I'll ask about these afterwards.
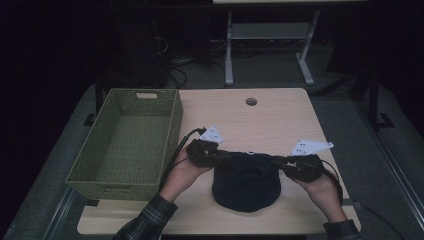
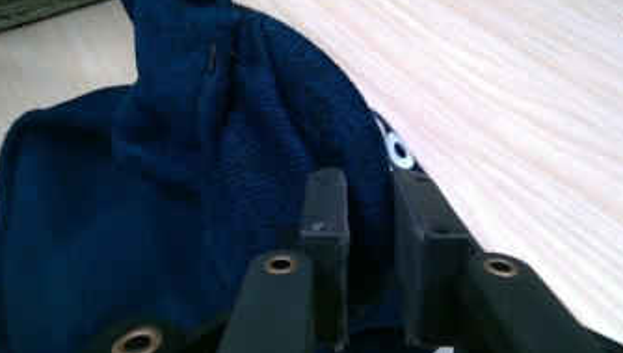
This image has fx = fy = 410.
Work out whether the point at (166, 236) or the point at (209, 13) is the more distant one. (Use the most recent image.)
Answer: Looks like the point at (166, 236).
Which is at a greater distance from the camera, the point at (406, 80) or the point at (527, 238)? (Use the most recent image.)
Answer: The point at (406, 80), I'd say.
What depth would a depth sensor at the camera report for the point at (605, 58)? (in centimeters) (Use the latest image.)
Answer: 28.6cm, roughly.
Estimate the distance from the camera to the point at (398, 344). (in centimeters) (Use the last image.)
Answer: Depth: 16.9cm.
